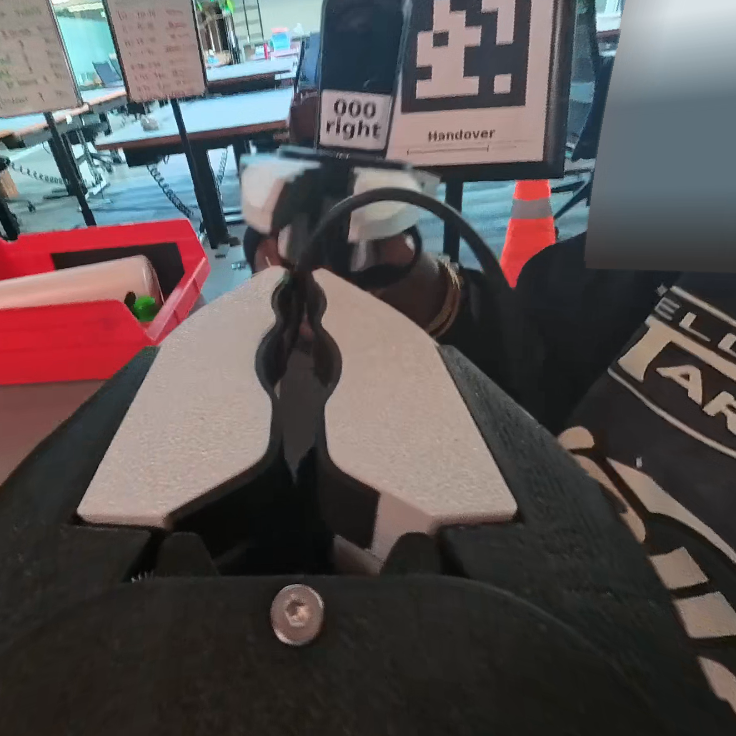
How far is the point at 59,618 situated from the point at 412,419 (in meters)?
0.056

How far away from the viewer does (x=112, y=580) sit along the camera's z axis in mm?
56

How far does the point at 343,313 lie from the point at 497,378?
0.926 ft

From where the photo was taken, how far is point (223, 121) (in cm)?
164.9

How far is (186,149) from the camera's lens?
4.418 feet

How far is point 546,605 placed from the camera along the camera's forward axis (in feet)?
0.202

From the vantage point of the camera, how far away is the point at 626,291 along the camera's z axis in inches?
13.44

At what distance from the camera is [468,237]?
178 mm

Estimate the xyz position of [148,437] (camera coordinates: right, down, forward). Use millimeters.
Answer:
(-37, 11, 73)

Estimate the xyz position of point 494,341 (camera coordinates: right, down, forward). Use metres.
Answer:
(0.092, -0.024, 0.354)

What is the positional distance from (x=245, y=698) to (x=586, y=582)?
0.043 meters

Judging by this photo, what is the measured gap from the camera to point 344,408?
82mm

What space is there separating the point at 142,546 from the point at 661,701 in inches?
2.38

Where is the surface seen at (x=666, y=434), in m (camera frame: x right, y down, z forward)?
(0.164, 0.033, 0.289)

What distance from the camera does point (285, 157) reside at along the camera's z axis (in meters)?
0.214

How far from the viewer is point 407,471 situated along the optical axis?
0.074 m
